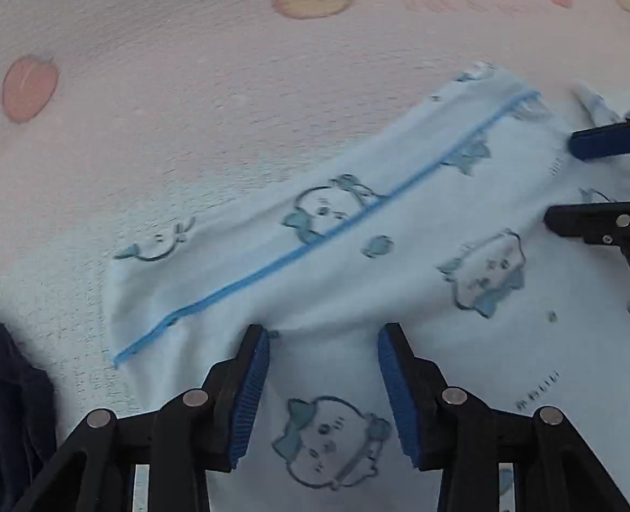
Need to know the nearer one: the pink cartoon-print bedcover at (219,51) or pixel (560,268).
Looks like pixel (560,268).

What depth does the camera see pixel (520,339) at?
Approximately 11.3 cm.

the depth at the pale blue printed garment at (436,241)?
13.0 cm from the camera.

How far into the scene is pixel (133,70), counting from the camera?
That's 19.7 cm.

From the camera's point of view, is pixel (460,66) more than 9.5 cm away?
Yes.

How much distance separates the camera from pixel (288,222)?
Roughly 13.7 cm from the viewpoint.

